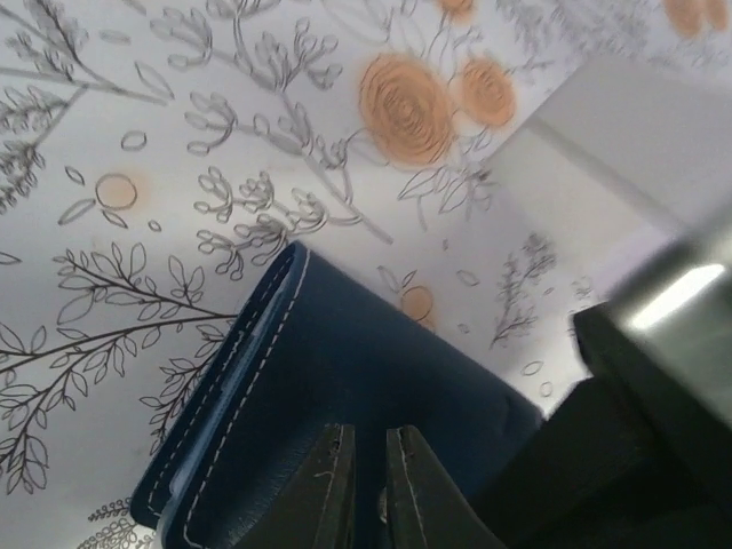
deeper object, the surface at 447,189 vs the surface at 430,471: The surface at 447,189.
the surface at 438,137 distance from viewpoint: 17.4 centimeters.
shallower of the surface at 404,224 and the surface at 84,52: The surface at 84,52.
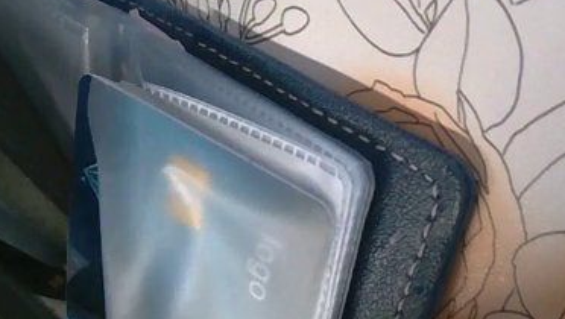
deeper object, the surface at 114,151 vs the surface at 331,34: The surface at 114,151.
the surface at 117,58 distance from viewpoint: 12.7 centimeters.
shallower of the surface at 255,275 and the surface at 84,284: The surface at 255,275.
